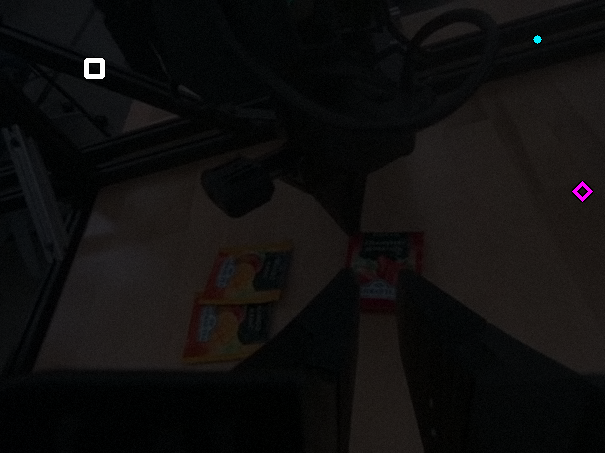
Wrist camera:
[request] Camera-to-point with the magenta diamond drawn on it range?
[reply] 319 mm.
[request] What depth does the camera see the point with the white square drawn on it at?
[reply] 425 mm.
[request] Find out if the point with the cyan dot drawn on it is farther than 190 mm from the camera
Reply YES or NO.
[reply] YES.
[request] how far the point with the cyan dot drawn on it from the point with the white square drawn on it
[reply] 469 mm.
